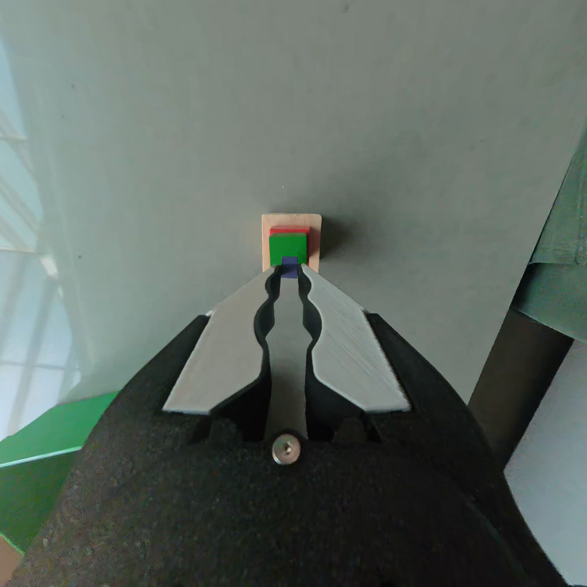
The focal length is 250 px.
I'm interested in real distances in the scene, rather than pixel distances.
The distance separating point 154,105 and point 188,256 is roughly 14.0 cm.
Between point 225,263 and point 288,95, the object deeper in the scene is point 225,263.
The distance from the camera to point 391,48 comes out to 20.8 cm.
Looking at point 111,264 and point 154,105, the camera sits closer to point 154,105.
